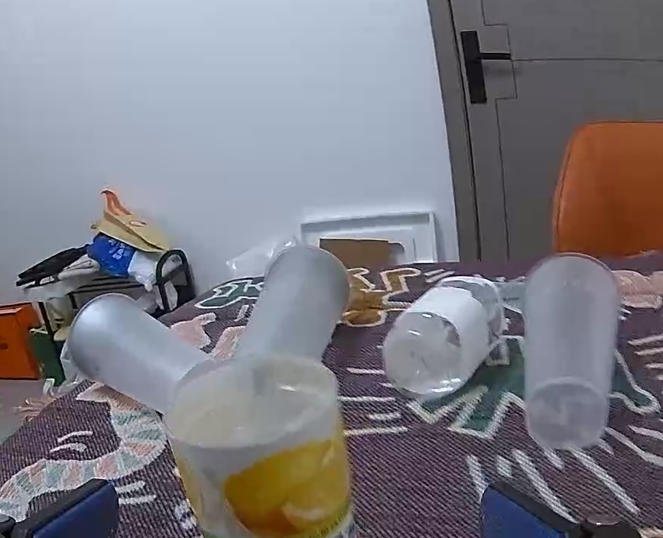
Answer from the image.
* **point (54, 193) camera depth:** 213 centimetres
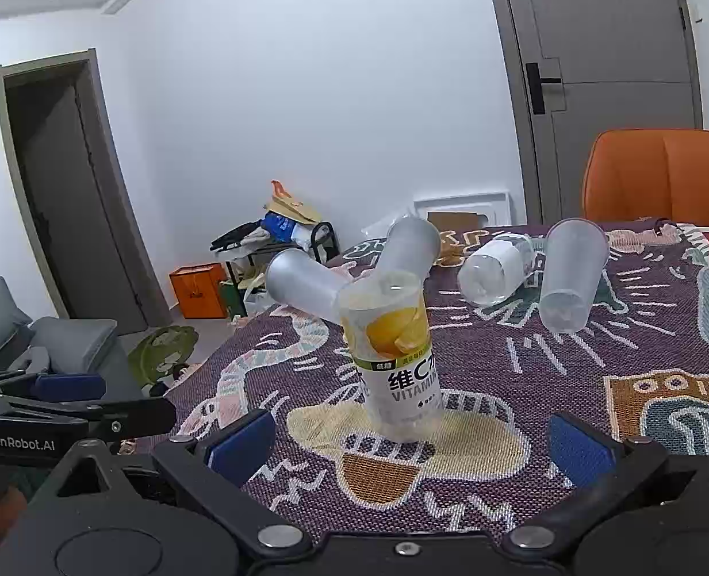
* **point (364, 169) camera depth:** 206 centimetres
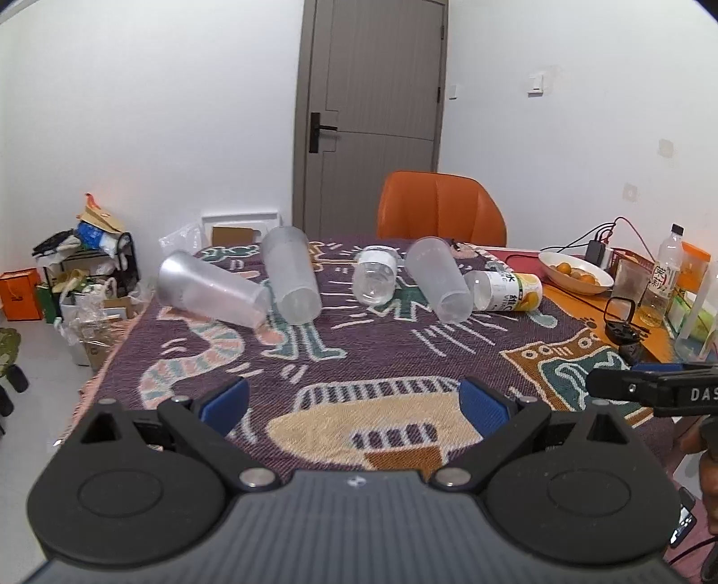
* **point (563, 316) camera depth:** 46 centimetres
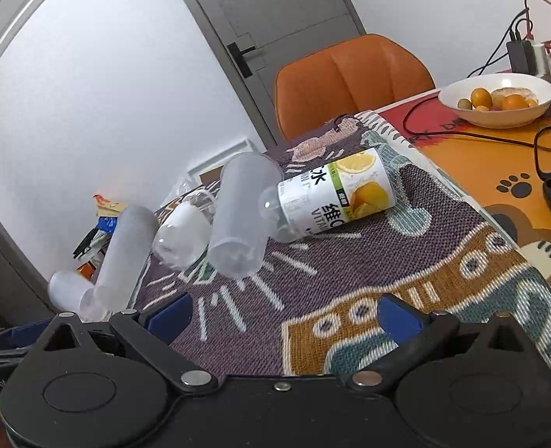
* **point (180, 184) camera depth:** 179 centimetres
